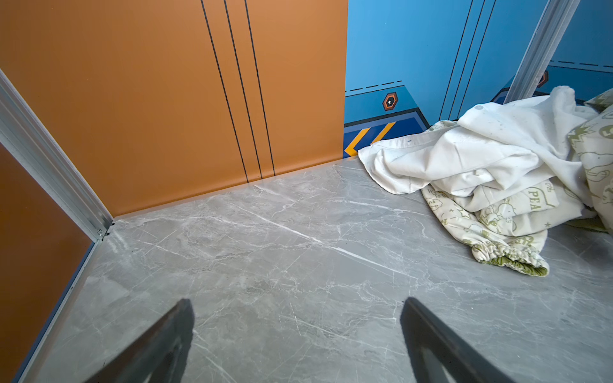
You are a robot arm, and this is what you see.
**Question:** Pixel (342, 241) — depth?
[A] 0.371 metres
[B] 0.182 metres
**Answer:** A

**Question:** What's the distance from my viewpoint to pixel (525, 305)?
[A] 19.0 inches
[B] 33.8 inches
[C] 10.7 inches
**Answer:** C

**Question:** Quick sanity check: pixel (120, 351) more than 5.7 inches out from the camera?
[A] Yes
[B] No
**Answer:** A

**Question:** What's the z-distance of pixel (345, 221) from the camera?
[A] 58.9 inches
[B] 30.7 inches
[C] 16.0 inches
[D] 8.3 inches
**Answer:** C

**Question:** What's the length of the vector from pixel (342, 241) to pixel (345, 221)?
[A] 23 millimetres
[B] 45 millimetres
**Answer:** B

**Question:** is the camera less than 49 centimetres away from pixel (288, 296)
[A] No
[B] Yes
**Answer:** B

